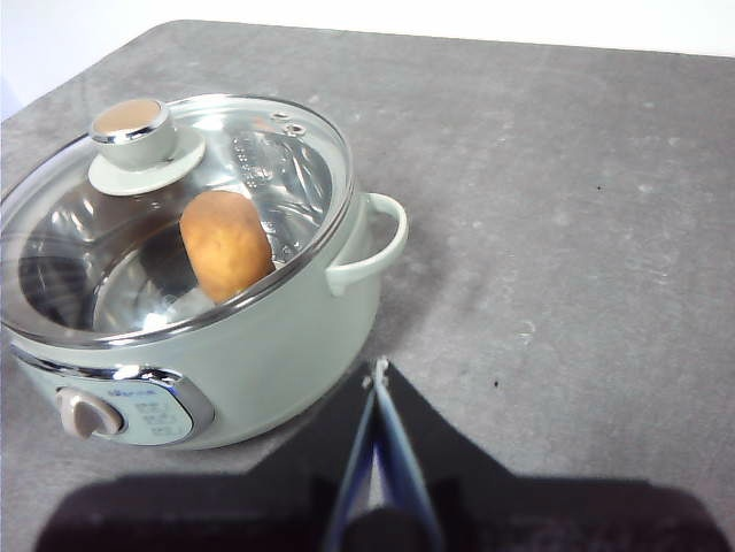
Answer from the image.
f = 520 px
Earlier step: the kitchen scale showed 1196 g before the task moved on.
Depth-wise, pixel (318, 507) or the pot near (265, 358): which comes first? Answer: pixel (318, 507)
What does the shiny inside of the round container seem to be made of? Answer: Metal
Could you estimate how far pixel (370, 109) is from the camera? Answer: approximately 648 mm
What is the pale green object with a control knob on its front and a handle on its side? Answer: An electric cooking pot
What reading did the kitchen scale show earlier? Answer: 1196 g
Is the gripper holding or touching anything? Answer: No, the gripper does not appear to be holding anything.
